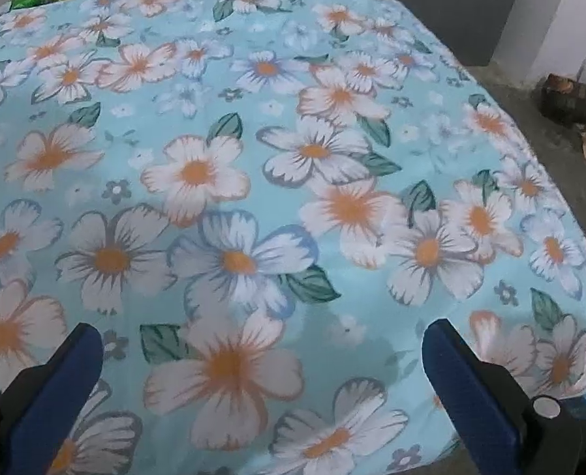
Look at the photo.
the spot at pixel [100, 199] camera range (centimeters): 21.6
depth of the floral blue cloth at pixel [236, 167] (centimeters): 24.2
